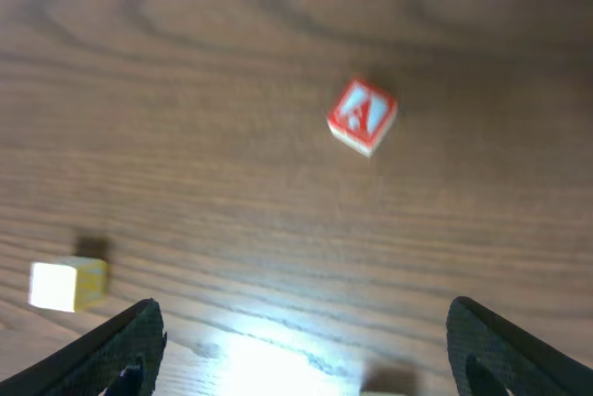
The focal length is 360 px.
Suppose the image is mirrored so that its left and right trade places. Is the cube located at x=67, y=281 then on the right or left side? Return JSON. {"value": "right"}
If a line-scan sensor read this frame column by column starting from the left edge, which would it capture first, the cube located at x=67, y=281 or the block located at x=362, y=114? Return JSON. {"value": "the cube"}
